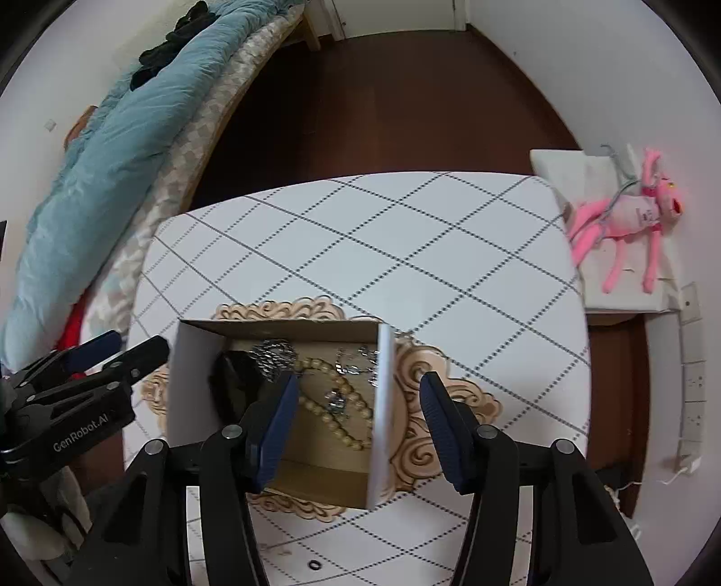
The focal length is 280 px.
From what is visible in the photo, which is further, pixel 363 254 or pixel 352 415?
pixel 363 254

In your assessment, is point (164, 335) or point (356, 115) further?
point (356, 115)

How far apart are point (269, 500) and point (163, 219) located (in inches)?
18.66

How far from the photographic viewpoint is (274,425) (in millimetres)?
85

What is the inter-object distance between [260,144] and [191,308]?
3.371 ft

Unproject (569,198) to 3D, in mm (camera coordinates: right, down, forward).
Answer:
(483, -248, 462)

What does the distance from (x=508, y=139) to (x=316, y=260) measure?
3.117ft

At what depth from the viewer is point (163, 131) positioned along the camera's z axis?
13.58 inches

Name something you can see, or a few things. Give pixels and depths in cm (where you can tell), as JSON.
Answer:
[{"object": "small black ring", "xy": [314, 564]}, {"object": "worktop", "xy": [360, 252], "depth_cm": 25.8}, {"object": "bead necklace", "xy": [333, 414]}]

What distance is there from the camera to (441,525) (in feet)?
0.573

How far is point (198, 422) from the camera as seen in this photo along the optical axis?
0.692 ft

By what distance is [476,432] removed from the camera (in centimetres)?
7.7

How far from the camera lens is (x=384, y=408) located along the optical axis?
151 millimetres

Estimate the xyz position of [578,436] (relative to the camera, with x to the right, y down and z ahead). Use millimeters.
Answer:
(194, 114, 166)

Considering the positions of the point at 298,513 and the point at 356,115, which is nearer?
the point at 298,513

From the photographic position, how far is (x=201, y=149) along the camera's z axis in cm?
45.8

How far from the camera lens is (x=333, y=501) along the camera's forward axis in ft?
0.466

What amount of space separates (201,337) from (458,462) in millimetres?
235
